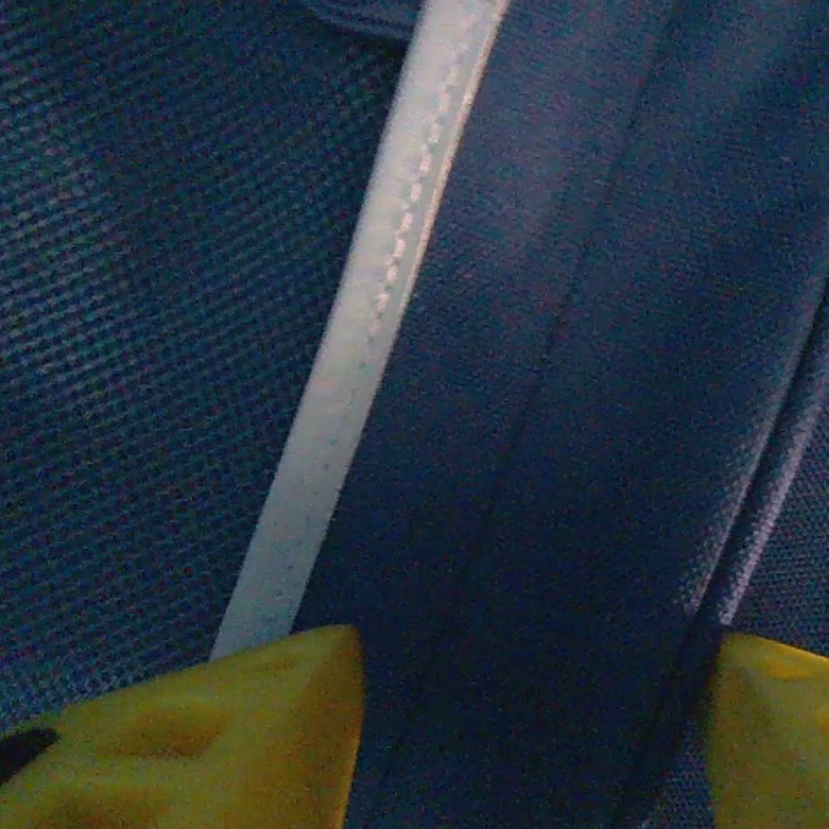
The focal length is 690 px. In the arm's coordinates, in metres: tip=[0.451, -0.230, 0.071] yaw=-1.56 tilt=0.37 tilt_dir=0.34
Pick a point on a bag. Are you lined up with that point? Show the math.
Bag: at (660, 344)
Going straight down, the gripper lands at: (527, 667)
Offset right in the picture ≈ 0.017 m
Offset up in the picture ≈ 0.043 m
Picture right, in the arm's axes = (cos(yaw), sin(yaw)) = (cos(-1.56), sin(-1.56)) = (0.011, -1.000)
Picture up, in the arm's axes = (-sin(yaw), cos(yaw)) = (1.000, 0.011)
Move = offset right × picture right + offset up × picture up = 0.017 × (0.011, -1.000) + 0.043 × (1.000, 0.011) = (0.043, -0.017) m
Goal = tip + move = (0.451, -0.230) + (0.043, -0.017) = (0.494, -0.247) m
Length of the move = √(0.043² + (-0.017)²) = 0.046 m
Lined up (within 0.02 m)? 0.046 ≥ 0.02, so no
